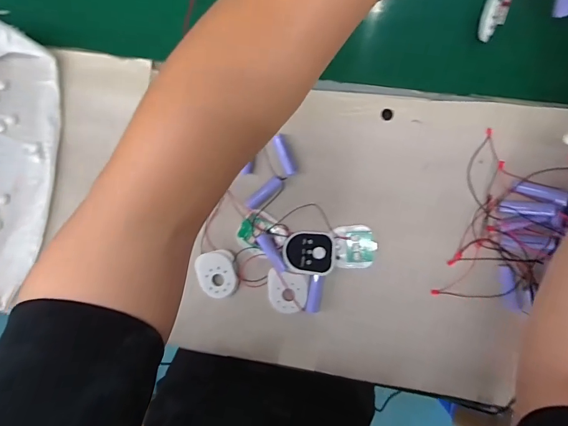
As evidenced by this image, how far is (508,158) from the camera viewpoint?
44.3 centimetres

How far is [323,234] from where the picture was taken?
1.444 feet

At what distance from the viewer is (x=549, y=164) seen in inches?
17.34

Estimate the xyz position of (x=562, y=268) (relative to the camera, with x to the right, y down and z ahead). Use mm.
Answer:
(231, 47, 330)

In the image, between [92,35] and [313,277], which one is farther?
[92,35]

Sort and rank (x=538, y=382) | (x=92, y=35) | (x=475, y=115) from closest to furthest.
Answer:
(x=538, y=382) → (x=475, y=115) → (x=92, y=35)

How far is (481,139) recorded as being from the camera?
43.8 centimetres

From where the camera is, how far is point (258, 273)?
45.0 centimetres

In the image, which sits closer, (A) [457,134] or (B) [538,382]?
(B) [538,382]

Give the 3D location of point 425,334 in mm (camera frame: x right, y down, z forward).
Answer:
(161, 139, 444)

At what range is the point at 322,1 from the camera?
196 millimetres

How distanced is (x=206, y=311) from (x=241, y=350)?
64mm

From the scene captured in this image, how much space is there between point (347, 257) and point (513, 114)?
9.43 inches

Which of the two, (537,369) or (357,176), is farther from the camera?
(357,176)

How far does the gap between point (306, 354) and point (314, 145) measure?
0.824ft

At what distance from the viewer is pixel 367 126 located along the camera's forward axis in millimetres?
448

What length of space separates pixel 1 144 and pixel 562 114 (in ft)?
2.19

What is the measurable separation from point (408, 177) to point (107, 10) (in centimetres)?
57.2

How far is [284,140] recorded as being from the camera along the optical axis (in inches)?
17.34

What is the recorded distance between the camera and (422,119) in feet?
1.44

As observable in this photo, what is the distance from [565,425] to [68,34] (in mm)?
766

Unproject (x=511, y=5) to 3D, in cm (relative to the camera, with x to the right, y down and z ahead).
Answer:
(24.4, -22.4, 42.5)

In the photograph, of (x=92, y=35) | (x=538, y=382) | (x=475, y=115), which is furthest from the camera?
(x=92, y=35)
